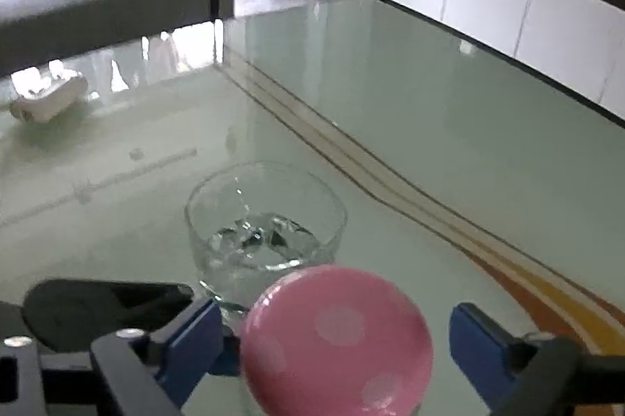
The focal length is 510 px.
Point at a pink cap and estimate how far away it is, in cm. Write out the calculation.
Pixel: (333, 343)
Opposite edges: (240, 354), (431, 354)
Apparent size = 431 - 240 = 191 px
Real size ≈ 6.1 cm
Depth = focal length · real size / apparent size = 510 · 6.1 / 191 = 16.3 cm
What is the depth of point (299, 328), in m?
0.157
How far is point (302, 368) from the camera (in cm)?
14.9
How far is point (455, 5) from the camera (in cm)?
187.6
